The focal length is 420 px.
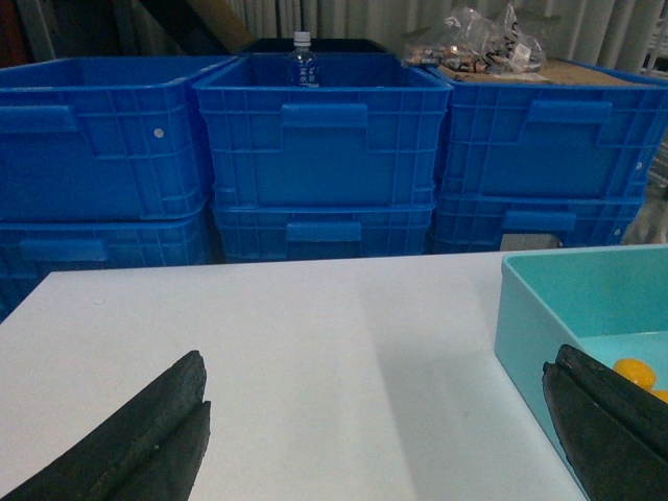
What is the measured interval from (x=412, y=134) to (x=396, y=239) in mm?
150

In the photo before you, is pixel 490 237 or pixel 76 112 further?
pixel 490 237

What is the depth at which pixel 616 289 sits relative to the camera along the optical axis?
0.40 meters

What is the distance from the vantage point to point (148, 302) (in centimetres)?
47.8

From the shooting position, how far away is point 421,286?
0.51 m

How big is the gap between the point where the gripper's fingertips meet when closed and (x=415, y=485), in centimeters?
23.7

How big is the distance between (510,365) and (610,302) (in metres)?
0.12

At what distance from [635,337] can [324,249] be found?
38.2 centimetres

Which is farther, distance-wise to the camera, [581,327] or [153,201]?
[153,201]

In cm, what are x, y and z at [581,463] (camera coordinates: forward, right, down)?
(9.2, 5.3, 4.5)

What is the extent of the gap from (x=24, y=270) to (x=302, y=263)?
371 millimetres

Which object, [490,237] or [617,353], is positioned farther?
[490,237]

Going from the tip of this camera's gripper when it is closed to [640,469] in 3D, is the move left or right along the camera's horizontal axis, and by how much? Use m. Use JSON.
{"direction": "right", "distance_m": 0.045}

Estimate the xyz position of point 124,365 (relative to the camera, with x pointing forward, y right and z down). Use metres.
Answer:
(0.396, -0.206, 0.098)

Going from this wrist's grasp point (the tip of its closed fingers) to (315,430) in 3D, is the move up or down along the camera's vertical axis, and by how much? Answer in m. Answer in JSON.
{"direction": "down", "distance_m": 0.110}

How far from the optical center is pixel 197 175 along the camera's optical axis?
1.767ft

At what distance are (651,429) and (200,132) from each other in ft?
1.84

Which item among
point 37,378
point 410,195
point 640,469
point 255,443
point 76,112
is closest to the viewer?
point 640,469

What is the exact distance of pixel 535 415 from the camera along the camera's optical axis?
33.9 centimetres

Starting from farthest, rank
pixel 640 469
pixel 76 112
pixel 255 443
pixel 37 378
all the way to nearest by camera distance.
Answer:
pixel 76 112, pixel 37 378, pixel 255 443, pixel 640 469

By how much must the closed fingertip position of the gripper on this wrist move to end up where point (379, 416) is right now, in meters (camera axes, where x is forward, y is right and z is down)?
(0.242, 0.021, 0.103)

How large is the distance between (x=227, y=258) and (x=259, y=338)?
0.22m

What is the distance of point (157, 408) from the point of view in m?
0.08

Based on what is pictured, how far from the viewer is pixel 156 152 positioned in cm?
48.7

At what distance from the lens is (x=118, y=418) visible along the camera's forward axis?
7.5cm

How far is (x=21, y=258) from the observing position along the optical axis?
0.55 metres

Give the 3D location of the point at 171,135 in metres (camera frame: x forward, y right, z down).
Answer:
(0.480, -0.196, -0.146)
